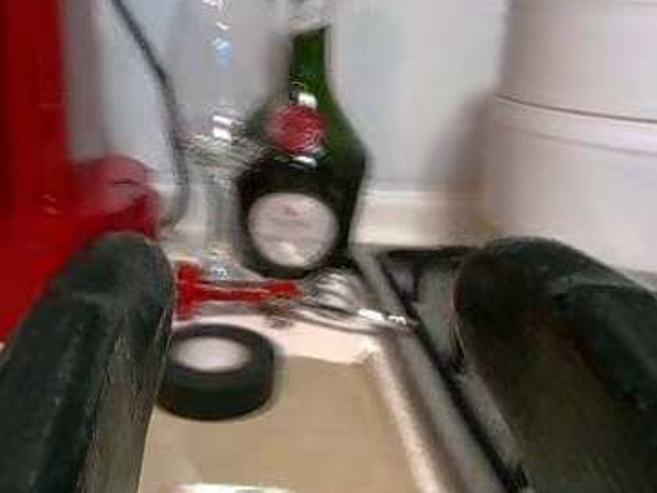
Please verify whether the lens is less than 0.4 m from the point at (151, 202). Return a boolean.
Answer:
False
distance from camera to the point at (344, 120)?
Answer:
Roughly 0.510 m
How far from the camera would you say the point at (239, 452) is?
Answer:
Roughly 0.324 m
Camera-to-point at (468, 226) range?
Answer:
Roughly 0.608 m
